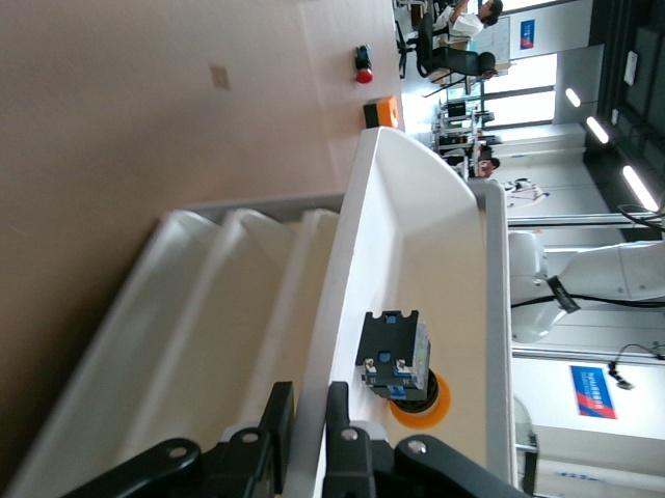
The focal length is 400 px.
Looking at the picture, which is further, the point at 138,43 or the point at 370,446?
the point at 138,43

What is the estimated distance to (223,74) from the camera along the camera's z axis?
44.2cm

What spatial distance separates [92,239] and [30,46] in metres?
0.129

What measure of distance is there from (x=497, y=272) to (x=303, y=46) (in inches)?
21.60

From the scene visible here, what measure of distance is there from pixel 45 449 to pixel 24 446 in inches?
0.60

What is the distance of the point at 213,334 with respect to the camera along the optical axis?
0.292 meters

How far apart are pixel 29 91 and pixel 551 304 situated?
60.3 cm

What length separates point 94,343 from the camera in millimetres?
282

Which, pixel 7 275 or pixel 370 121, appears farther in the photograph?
pixel 370 121

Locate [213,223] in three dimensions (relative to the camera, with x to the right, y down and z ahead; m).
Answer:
(-0.105, -0.026, 0.346)

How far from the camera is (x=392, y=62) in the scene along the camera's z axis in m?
1.227

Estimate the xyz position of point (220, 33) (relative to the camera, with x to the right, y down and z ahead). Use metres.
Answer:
(-0.127, -0.243, 0.440)

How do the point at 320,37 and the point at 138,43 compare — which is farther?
the point at 320,37

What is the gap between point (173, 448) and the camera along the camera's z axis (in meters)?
0.110

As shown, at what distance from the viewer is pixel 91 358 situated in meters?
0.274

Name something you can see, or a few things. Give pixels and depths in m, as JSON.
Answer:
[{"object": "button", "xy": [400, 356], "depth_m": 0.201}, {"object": "drawer floor", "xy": [416, 229], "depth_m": 0.291}]

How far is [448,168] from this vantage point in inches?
10.23

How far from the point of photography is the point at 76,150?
11.14 inches
